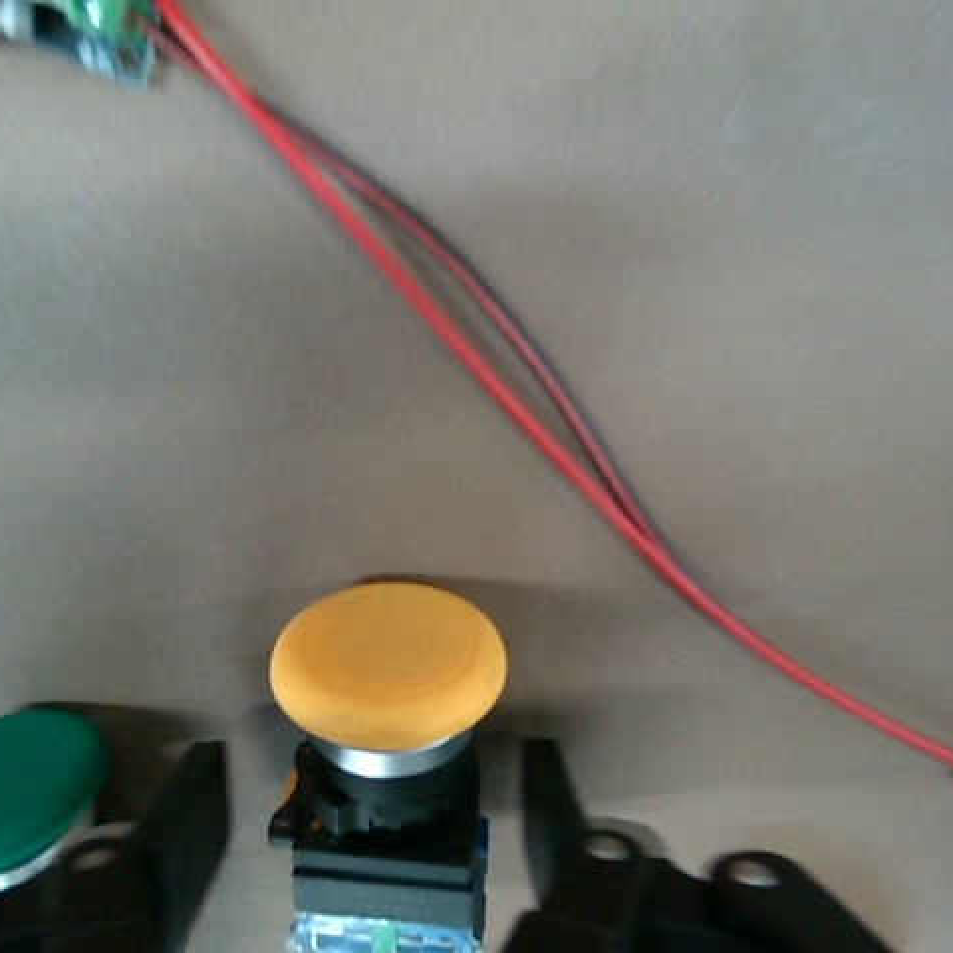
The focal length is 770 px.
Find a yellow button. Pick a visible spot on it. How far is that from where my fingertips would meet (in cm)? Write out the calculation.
Where the fingertips would meet: at (374, 776), depth ≈ 16.4 cm
Yellow button: at (388, 666), depth ≈ 12.6 cm
Forward = object depth − fingertip depth = 12.6 − 16.4 = -3.8 cm
Right of the fingertips ≈ 0.5 cm
Down from the fingertips ≈ -3.3 cm
Distance = √(forward² + right² + down²) = √((-3.8)² + 0.5² + (-3.3)²) = 5.1 cm
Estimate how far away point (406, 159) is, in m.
0.12
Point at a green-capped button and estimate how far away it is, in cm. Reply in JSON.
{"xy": [0, 793], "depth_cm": 14.5}
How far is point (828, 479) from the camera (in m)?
0.13
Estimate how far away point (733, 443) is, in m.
0.13
